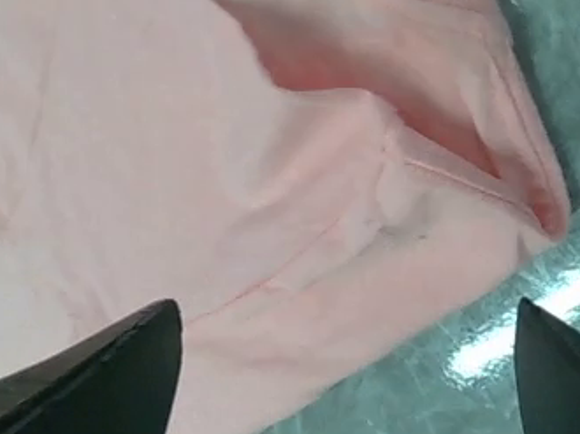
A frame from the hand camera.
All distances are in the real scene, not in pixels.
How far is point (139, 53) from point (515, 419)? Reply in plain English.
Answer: The real-world distance between point (139, 53) and point (515, 419) is approximately 18.8 centimetres.
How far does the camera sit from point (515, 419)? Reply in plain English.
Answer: As far as I can tell, point (515, 419) is 23.0 centimetres from the camera.
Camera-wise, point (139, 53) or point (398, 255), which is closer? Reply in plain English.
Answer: In the comparison between point (139, 53) and point (398, 255), the closer to the camera is point (398, 255).
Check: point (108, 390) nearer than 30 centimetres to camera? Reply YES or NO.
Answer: YES.
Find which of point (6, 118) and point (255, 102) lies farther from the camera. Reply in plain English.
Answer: Comparing how far point (6, 118) and point (255, 102) are from the camera, the farther is point (6, 118).
